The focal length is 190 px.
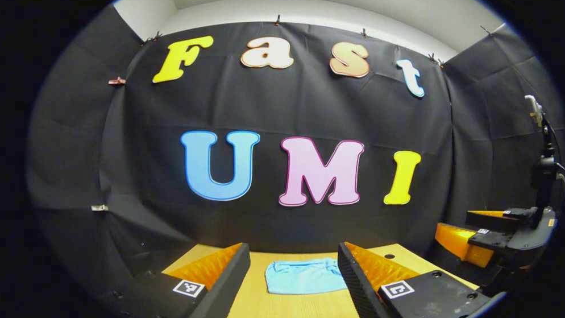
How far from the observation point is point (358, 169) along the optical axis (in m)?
0.736

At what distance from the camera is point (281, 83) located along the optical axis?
751 mm

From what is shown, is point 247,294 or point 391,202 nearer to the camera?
point 247,294

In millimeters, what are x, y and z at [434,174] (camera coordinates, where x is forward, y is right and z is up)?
(743, 820, -89)

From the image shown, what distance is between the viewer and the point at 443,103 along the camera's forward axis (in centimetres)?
76.1

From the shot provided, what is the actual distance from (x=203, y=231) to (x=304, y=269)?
50.0 centimetres

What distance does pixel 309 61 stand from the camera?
2.531 feet

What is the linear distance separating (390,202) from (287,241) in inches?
20.87

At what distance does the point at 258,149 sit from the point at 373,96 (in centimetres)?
60.4

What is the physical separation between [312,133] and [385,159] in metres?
0.360

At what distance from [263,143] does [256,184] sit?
18.4 cm

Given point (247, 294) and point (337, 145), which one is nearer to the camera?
point (247, 294)

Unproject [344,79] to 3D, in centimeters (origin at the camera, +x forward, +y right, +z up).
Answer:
(76.9, 28.6, 43.3)

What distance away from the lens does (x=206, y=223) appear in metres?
0.739

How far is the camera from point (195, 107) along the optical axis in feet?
2.365

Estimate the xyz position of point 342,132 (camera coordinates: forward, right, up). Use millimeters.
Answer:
(741, 250, 127)

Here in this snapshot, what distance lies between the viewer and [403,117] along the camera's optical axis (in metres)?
0.754

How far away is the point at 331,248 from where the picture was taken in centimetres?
78.0

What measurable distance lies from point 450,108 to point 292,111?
40.74 inches

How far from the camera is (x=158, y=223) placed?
68.4 cm

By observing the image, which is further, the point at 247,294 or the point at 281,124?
the point at 281,124
